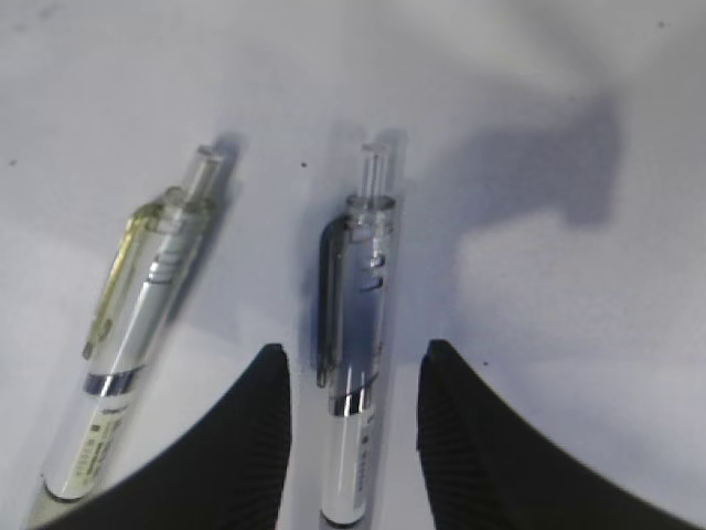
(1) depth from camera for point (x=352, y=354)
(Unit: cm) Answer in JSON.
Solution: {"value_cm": 12.3}
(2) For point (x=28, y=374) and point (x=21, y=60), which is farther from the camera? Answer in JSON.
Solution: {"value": "point (x=28, y=374)"}
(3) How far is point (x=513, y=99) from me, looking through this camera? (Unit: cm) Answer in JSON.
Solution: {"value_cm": 11.4}
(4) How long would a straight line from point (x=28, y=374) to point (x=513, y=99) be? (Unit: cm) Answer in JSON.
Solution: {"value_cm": 13.3}
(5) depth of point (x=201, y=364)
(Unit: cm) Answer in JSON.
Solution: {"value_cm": 13.5}
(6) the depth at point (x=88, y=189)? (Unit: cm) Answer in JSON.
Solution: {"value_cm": 12.0}
